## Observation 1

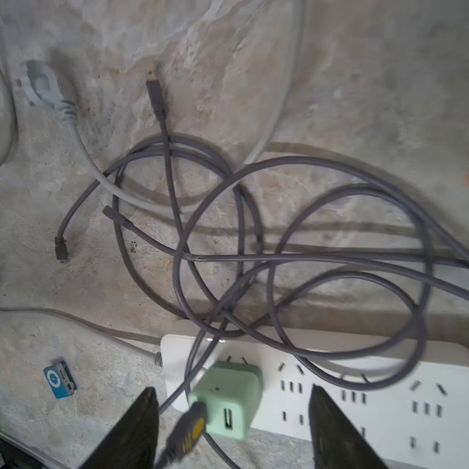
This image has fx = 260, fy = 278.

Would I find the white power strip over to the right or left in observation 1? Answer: Right
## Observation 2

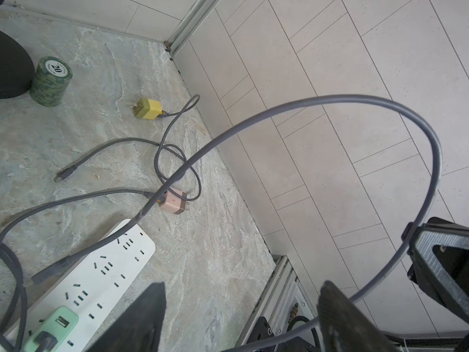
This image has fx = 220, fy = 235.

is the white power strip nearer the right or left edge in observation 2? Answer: Left
